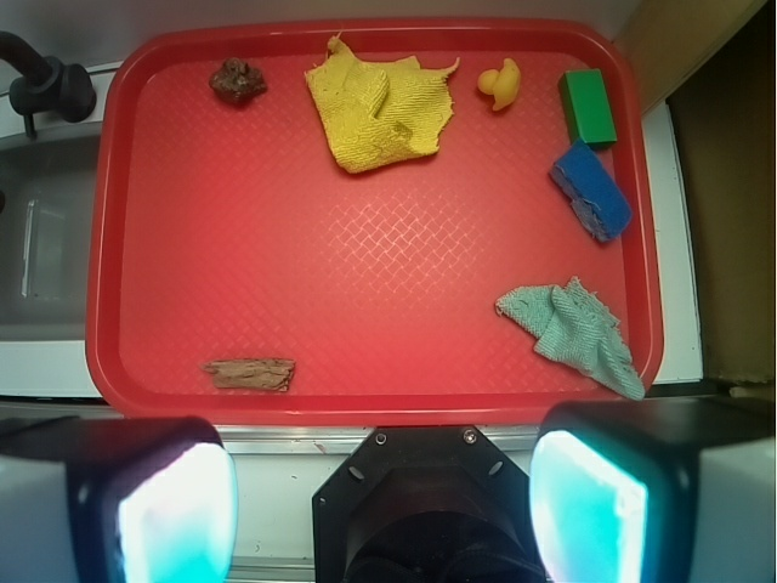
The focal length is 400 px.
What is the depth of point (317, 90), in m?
0.305
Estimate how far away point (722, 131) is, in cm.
25.7
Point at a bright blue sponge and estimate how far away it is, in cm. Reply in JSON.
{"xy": [591, 192], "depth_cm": 28.6}
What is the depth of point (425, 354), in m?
0.294
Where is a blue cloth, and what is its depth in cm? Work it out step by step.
Location: (568, 332)
Opposite edges: (558, 361), (609, 310)
Size in pixels = √((609 − 558)² + (361 − 310)²) = 72 px
True size ≈ 5.3 cm
Distance = focal length × true size ÷ size in pixels = 400 × 5.3 ÷ 72 = 29.4 cm
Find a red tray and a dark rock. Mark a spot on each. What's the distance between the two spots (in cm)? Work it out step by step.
Red tray: at (304, 267), depth ≈ 30.2 cm
Dark rock: at (238, 81), depth ≈ 30.5 cm
Difference in the image plane ≈ 15.5 cm
Depth difference = 30.5 − 30.2 = 0.3 cm
Total distance = √(difference in the image plane² + depth difference²) = √(15.5² + 0.3²) = 15.5 cm
